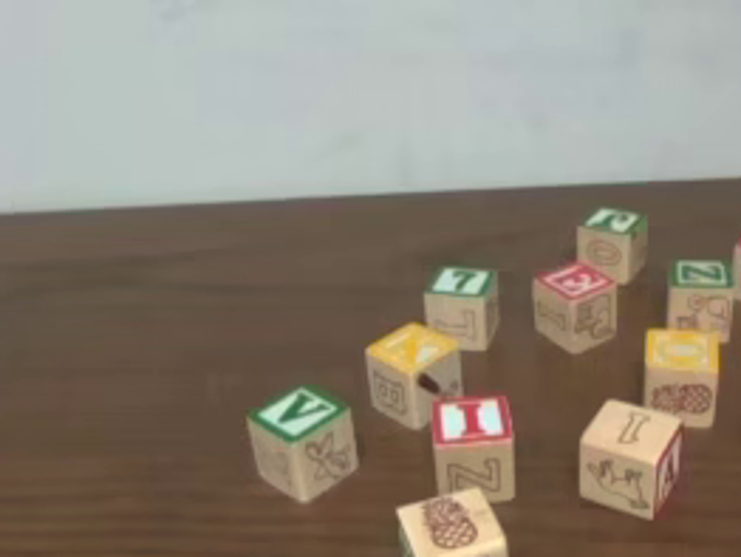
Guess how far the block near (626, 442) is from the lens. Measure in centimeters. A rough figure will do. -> Roughly 34 cm from the viewpoint.
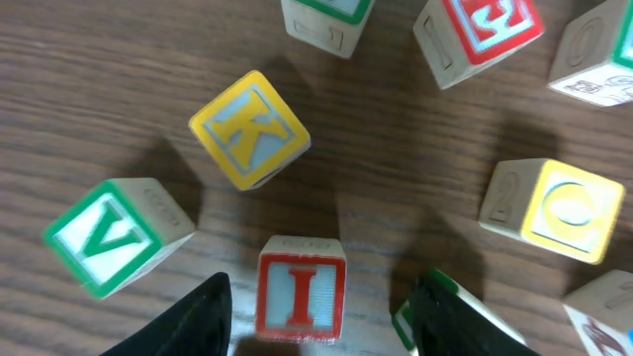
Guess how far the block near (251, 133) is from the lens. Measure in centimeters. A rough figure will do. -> Roughly 11 cm from the viewpoint.
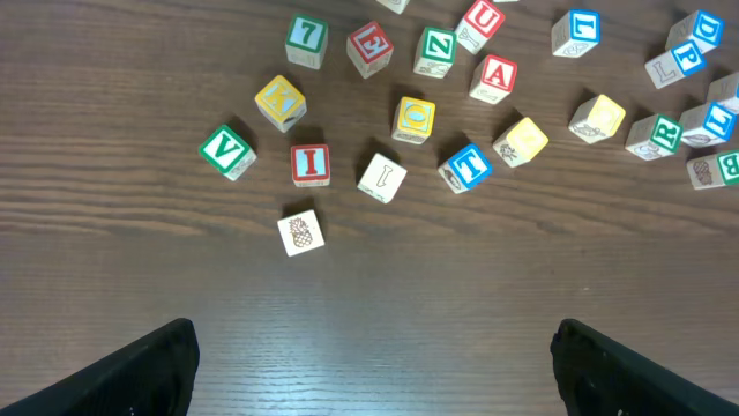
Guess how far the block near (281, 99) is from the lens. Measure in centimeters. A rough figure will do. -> Roughly 31 cm from the viewpoint.
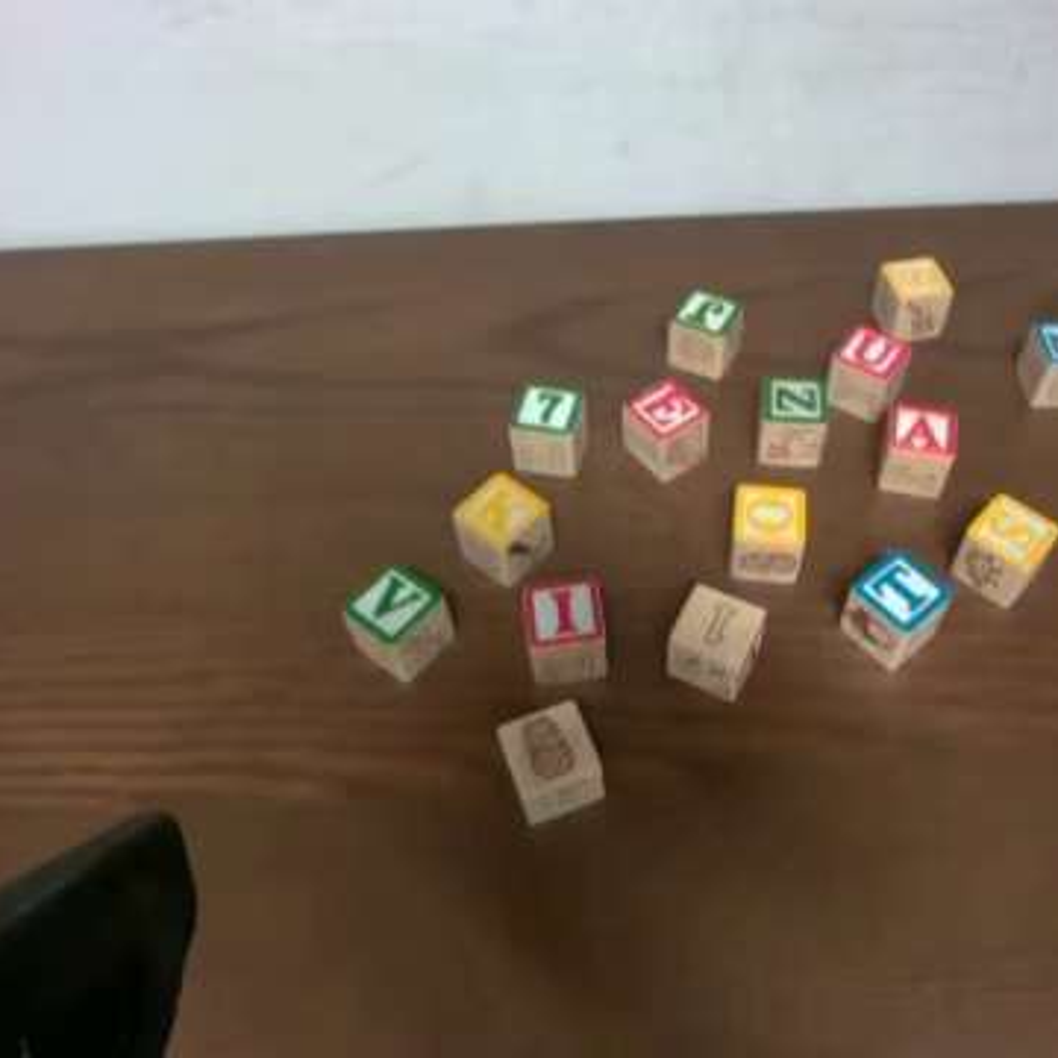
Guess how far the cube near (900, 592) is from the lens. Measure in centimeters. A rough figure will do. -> Roughly 38 cm from the viewpoint.
